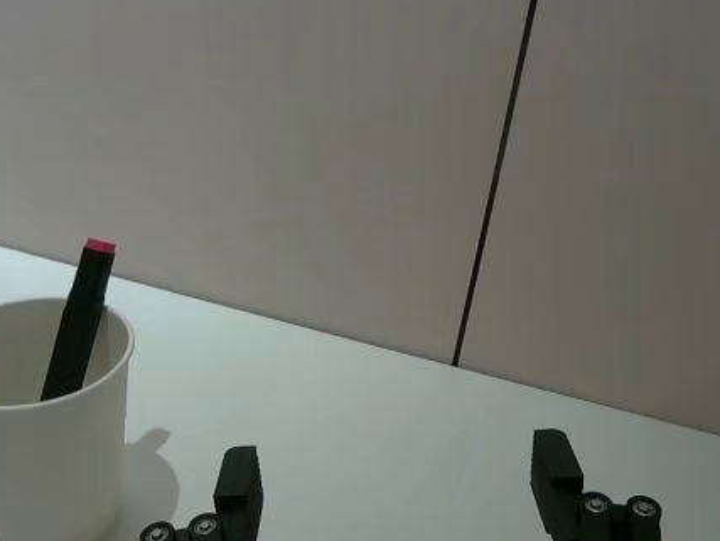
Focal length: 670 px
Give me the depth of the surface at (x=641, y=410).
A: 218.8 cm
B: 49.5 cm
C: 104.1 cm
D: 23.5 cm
B
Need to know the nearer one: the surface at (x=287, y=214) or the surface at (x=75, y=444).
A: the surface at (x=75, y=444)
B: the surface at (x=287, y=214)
A
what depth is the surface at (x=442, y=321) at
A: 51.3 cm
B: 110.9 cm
A
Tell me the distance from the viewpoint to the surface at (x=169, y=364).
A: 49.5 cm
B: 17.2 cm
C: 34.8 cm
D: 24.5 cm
A
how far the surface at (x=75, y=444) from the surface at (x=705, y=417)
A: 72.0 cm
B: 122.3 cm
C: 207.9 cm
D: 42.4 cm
D
